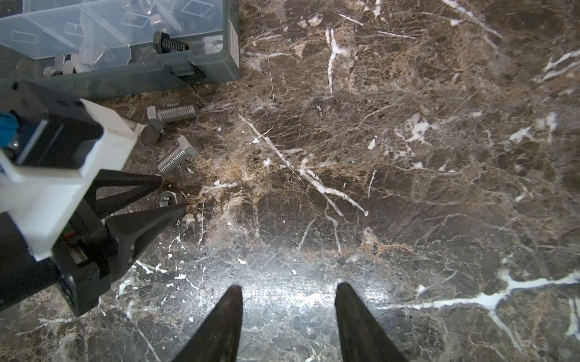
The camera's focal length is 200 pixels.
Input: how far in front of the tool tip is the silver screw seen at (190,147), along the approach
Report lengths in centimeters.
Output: Around 14.4 centimetres.
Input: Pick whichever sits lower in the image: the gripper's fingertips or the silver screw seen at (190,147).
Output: The gripper's fingertips.
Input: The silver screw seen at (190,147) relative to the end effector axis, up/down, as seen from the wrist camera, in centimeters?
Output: Up: 2.0 centimetres.
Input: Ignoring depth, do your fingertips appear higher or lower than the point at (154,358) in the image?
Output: Higher.
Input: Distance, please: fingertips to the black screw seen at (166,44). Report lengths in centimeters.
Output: Around 27.9 centimetres.
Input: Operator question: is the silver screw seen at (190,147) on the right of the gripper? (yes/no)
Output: No.
